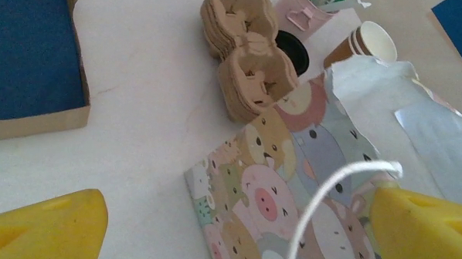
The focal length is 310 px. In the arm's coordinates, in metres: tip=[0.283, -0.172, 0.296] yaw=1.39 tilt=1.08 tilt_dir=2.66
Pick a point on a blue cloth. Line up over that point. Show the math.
Blue cloth: pixel (32, 65)
Going straight down, the gripper lands at: (104, 255)
Offset right in the image ≈ -0.117 m
Offset up in the image ≈ 0.185 m
Image right, in the arm's axes = (cos(yaw), sin(yaw)) = (cos(1.39), sin(1.39)) = (0.180, 0.984)
Image up, in the arm's axes = (-sin(yaw), cos(yaw)) = (-0.984, 0.180)
Move = offset right * image right + offset up * image up = -0.117 * (0.180, 0.984) + 0.185 * (-0.984, 0.180) = (-0.203, -0.082) m
New position = tip + move = (0.283, -0.172) + (-0.203, -0.082) = (0.080, -0.254) m
Length of the move = sqrt((-0.203)^2 + (-0.082)^2) = 0.219 m
Lined up before moving (within 0.02 m)? 0.219 >= 0.02, so no
